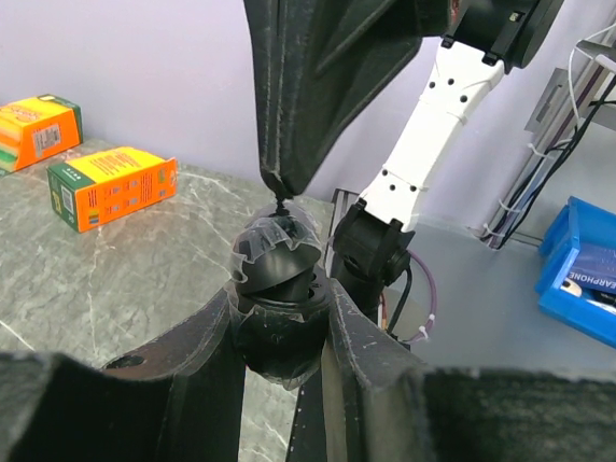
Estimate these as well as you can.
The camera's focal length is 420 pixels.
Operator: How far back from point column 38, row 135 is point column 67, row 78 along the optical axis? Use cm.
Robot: That's about 11.0 cm.
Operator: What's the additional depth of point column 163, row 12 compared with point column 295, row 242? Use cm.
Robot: That's about 56.0 cm.
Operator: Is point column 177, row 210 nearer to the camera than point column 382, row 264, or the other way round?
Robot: It's point column 382, row 264.
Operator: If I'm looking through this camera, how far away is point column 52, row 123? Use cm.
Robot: Its depth is about 66.6 cm.
